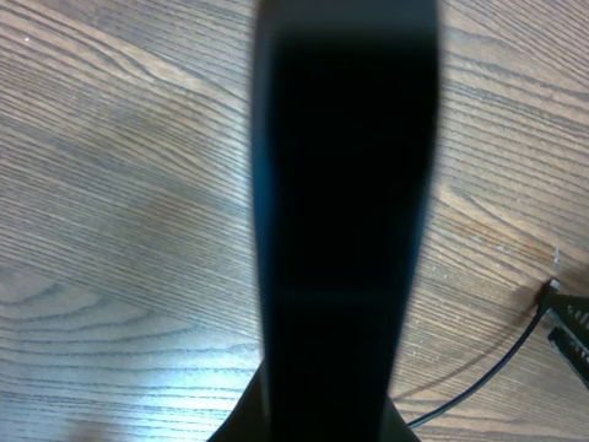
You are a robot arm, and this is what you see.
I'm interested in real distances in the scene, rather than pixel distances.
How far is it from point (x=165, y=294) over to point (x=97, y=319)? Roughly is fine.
47 millimeters

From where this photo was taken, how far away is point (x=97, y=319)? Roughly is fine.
272 millimeters

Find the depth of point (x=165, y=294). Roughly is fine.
278 millimeters

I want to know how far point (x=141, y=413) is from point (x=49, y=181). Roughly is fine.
172 millimeters

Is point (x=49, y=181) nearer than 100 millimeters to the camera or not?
no

